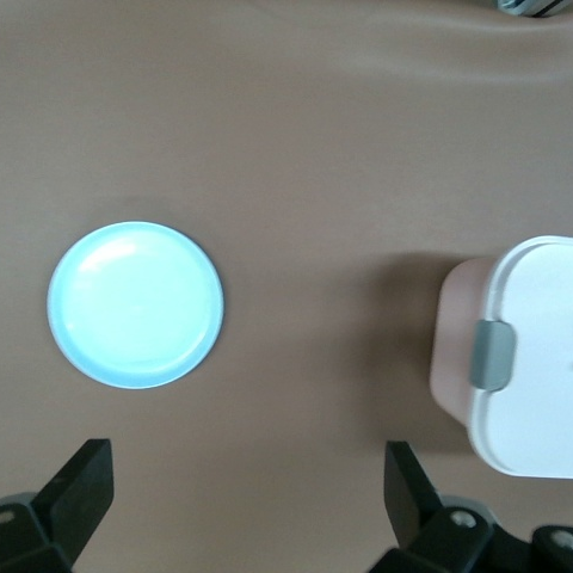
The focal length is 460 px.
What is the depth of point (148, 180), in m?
0.518
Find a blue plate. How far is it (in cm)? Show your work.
Location: (134, 293)
Endpoints: (48, 305), (222, 305)
Apparent size = 222 - 48 = 174 px
Actual size ≈ 18.8 cm
Depth = focal length × actual size / apparent size = 460 × 18.8 / 174 = 49.7 cm
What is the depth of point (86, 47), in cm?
49.7
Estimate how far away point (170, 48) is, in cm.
51.0
